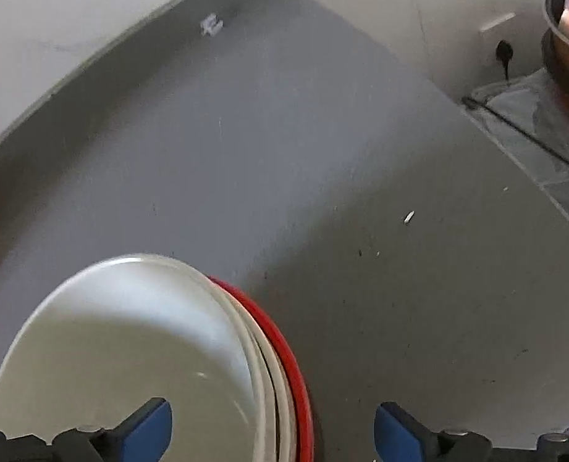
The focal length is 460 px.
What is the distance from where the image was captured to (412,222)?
266 mm

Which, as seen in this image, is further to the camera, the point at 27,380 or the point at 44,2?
the point at 44,2

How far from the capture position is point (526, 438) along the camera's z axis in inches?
7.21

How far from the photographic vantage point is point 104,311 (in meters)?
0.187

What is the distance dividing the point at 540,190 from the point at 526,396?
0.123 meters

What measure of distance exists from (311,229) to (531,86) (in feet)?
1.598

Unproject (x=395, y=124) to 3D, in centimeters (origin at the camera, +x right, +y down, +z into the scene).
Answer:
(7.7, -7.6, 30.9)

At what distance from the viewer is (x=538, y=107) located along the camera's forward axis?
0.547 meters

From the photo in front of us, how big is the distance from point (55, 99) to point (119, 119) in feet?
0.303

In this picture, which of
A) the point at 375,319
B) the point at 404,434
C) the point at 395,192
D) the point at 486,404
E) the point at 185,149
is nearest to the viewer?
the point at 404,434

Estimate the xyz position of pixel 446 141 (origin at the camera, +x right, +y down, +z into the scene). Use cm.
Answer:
(10.6, -6.1, 28.6)

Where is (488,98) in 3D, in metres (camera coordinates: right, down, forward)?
(0.282, -0.193, 0.580)

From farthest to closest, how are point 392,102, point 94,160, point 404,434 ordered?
point 94,160 → point 392,102 → point 404,434

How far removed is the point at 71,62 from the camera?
44.9 centimetres

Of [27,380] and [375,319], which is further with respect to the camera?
[375,319]

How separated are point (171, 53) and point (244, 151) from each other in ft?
0.691

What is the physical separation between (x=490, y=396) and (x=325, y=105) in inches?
9.30

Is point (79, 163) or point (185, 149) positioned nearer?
point (185, 149)

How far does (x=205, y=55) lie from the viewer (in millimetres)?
447

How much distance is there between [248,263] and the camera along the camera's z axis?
29.4cm

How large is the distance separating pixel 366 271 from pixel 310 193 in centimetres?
7.1

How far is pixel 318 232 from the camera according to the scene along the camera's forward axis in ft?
0.940

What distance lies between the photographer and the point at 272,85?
378mm
